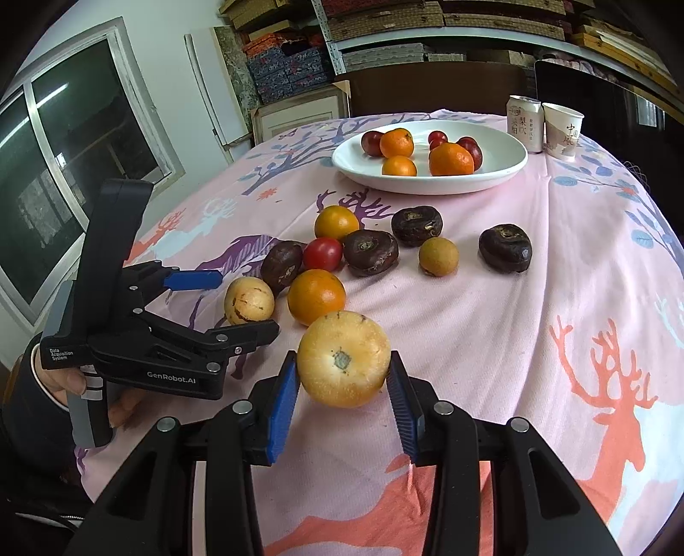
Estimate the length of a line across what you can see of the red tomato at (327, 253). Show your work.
True size ≈ 3.0 cm
Endpoints: (303, 252), (342, 255)
Size in the image = sqrt((342 - 303)^2 + (255 - 252)^2) = 39 px
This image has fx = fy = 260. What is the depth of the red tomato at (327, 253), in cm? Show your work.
Depth = focal length * true size / size in the image = 260 * 3.0 / 39 = 20.0 cm
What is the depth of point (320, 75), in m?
1.059
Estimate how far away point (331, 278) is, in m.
0.165
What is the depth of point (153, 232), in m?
0.400
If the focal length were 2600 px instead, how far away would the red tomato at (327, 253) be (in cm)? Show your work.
Depth = focal length * true size / size in the image = 2600 * 3.0 / 39 = 200.0 cm
